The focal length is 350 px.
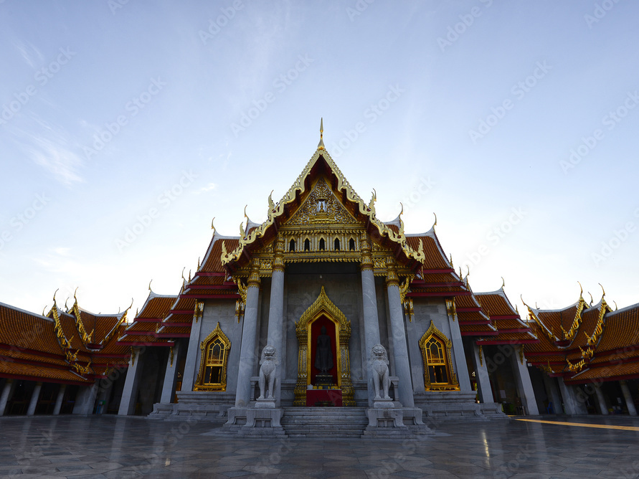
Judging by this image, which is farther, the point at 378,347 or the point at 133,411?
the point at 133,411

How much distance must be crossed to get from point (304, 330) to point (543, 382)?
20362mm

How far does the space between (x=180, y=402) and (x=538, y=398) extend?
77.1 feet

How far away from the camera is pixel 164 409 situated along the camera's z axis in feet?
52.3

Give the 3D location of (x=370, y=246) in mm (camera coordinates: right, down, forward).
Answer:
(1855, 266, 13003)

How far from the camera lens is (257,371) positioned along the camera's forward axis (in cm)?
1313

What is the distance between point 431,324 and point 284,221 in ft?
27.1

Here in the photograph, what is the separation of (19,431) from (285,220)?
10.1 metres

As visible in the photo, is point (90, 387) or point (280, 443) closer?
point (280, 443)

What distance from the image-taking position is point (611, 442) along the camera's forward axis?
23.5 ft

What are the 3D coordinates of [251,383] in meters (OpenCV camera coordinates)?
(-2.17, 4.60, 11.22)

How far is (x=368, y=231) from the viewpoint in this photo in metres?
13.2

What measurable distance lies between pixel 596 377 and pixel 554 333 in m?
5.37

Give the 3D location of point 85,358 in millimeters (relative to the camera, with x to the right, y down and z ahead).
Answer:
(-15164, 7723, 22709)

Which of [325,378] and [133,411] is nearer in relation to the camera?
[325,378]

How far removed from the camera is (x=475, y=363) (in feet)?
60.6

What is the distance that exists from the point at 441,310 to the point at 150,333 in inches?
637

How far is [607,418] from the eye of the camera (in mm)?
17077

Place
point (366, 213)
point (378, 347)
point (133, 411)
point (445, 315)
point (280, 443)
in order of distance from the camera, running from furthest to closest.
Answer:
point (133, 411) → point (445, 315) → point (366, 213) → point (378, 347) → point (280, 443)

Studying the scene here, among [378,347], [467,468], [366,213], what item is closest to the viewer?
[467,468]

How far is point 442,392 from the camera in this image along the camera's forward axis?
14.6 metres

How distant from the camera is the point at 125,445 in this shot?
22.6 ft

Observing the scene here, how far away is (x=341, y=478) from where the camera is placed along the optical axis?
416 centimetres
